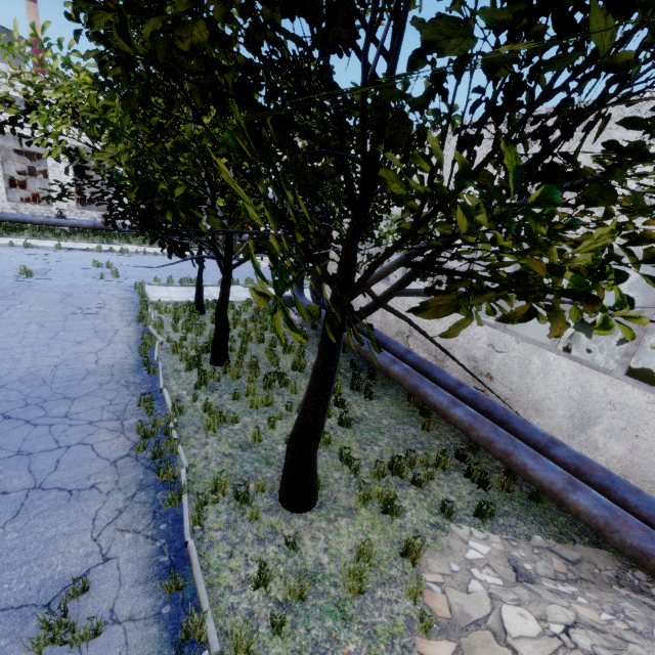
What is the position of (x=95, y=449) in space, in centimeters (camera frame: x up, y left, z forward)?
(-241, 456, 644)

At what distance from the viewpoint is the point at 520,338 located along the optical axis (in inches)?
329

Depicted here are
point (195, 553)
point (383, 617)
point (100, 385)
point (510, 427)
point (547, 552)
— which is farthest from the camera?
point (100, 385)

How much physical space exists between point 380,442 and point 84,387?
7.51 metres

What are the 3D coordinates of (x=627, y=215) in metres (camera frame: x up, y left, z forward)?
(0.85, -2.27, 2.48)

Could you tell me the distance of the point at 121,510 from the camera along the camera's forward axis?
5355 mm

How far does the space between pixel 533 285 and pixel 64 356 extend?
1157cm

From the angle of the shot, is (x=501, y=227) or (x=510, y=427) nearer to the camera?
(x=501, y=227)

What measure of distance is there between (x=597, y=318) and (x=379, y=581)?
1118 centimetres

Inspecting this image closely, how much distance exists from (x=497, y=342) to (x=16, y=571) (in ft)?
33.5

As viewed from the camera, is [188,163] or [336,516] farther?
[188,163]

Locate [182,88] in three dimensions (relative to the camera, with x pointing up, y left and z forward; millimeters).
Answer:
(3349, 2030, 4590)

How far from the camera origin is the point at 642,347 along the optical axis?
7.85 meters

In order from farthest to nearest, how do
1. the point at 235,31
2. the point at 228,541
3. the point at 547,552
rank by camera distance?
the point at 547,552
the point at 228,541
the point at 235,31

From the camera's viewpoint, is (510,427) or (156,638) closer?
(156,638)

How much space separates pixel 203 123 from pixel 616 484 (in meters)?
9.18

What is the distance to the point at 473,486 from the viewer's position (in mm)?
7023

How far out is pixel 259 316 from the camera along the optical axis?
1434cm

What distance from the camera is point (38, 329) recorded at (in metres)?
10.8

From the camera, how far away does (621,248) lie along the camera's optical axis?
3.48 m

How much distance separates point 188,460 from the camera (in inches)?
258

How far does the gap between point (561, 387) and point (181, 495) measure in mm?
8275

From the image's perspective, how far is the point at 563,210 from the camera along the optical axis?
7.36m
